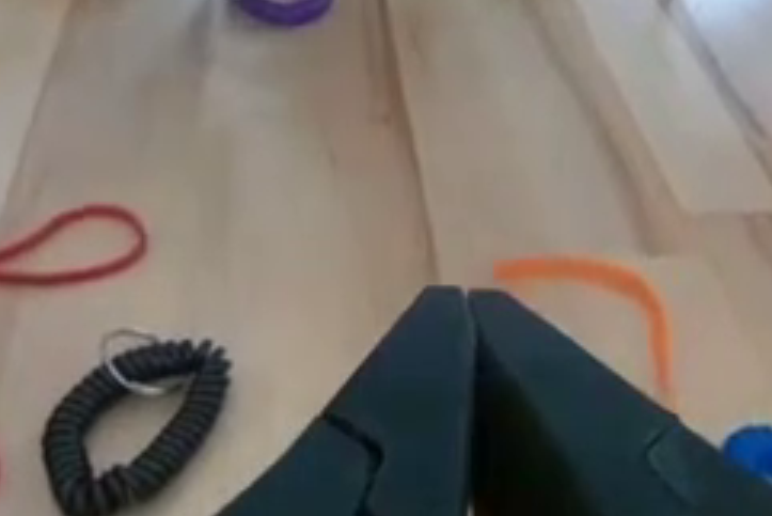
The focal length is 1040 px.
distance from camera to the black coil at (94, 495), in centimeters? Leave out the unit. 24.2
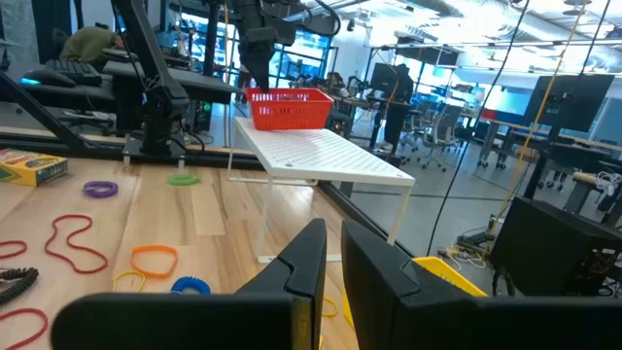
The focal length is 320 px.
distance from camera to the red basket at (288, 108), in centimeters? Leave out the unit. 59.4
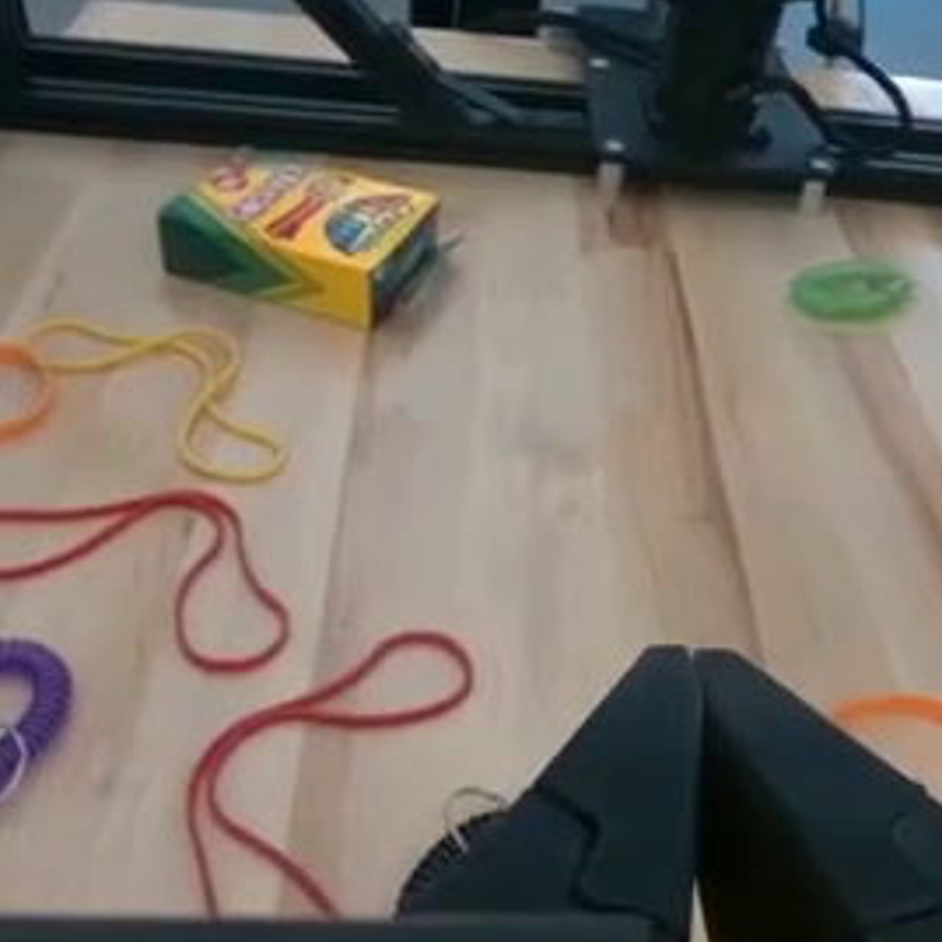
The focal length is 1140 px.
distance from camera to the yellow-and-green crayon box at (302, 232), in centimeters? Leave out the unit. 46.7
